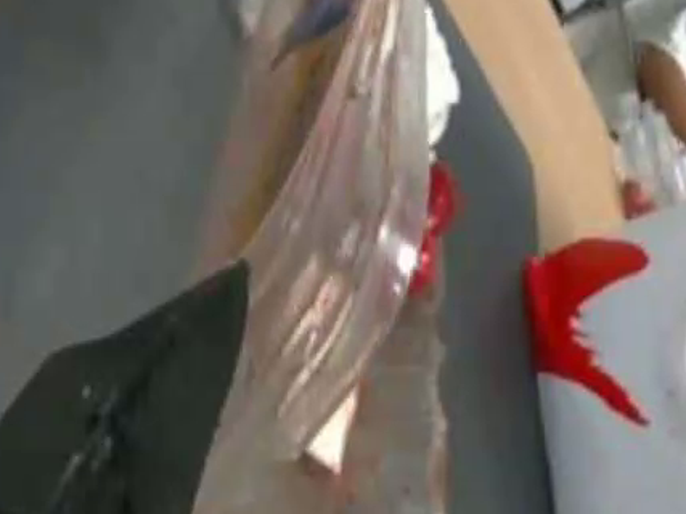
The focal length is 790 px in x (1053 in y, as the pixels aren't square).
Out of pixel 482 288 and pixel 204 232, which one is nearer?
pixel 204 232

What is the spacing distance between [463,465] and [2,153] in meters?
0.217

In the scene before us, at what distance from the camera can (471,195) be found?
45.2cm

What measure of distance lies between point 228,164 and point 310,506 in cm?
9.1

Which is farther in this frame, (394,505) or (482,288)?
(482,288)

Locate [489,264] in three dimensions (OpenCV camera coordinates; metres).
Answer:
(0.085, 0.003, 0.444)

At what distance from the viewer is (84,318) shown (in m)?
0.213

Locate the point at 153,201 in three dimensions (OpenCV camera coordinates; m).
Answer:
(-0.054, -0.012, 0.244)

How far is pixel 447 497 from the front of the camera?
33.2 centimetres

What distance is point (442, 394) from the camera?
355 mm

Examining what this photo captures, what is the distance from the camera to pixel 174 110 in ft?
0.863

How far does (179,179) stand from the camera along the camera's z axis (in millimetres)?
256

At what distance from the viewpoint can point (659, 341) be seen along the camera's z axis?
0.377 meters

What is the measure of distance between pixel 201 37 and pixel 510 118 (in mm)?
321

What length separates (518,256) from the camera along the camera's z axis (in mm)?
491

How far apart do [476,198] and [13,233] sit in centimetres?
29.9

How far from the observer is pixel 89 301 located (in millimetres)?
216

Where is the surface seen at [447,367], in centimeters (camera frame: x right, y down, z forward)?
(5.0, 3.9, 36.8)

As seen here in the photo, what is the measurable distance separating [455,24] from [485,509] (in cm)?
24.5

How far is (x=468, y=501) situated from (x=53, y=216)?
0.203 meters
